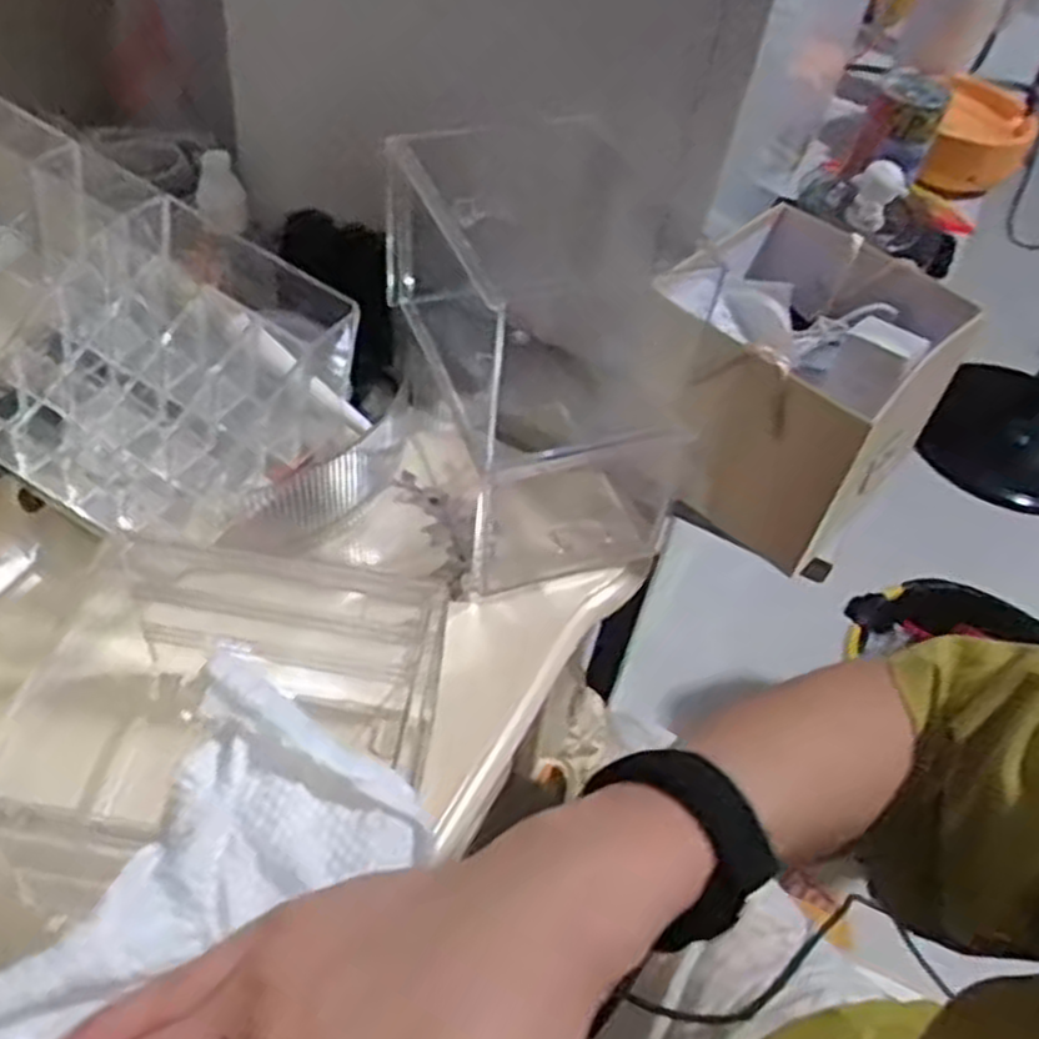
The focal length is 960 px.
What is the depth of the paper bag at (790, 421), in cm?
55.3
